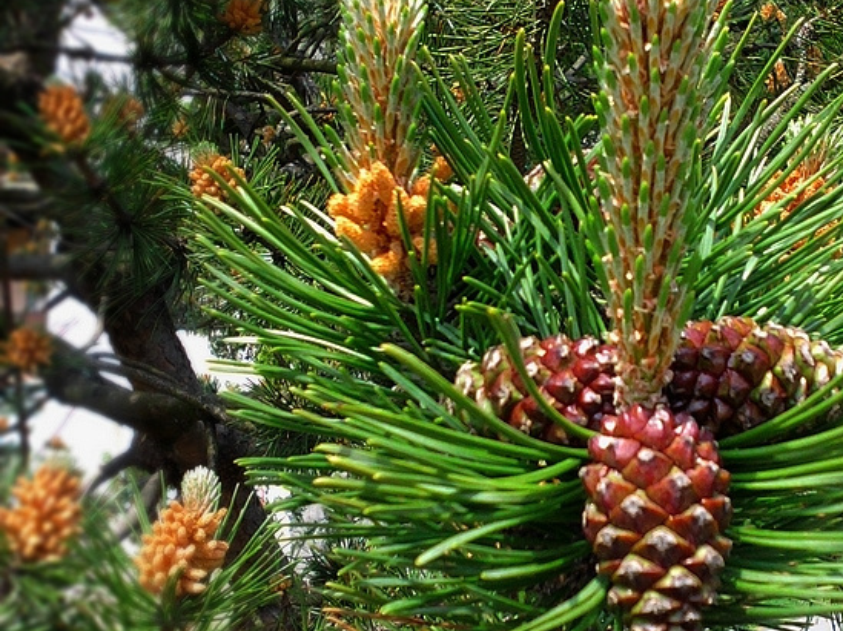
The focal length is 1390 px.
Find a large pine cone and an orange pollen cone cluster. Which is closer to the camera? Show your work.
Large pine cone: pixel (657, 524), depth ≈ 33.9 cm
Orange pollen cone cluster: pixel (386, 218), depth ≈ 39.3 cm
Depths: 33.9 < 39.3
Closer: large pine cone
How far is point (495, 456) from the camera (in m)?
0.364
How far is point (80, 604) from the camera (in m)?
0.329
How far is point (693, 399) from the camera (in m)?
0.381
